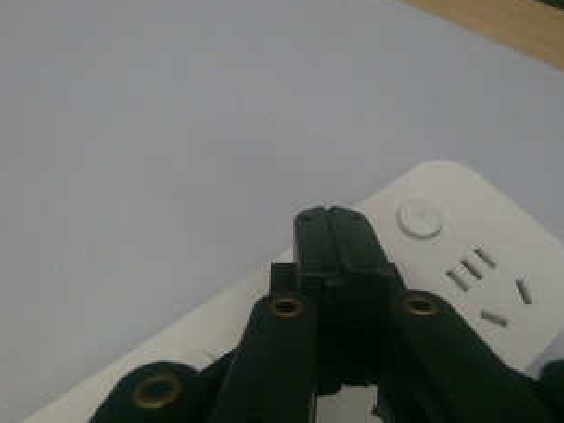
far object the spot at pixel [316, 114] vs the spot at pixel [384, 210]: The spot at pixel [316, 114]
estimated depth of the spot at pixel [416, 73]: 212 mm
the spot at pixel [433, 182] depth (from camera): 138 mm
the spot at pixel [127, 271] camera depth: 150 mm
the spot at pixel [73, 147] camera range: 183 mm
the spot at pixel [420, 260] depth: 122 mm
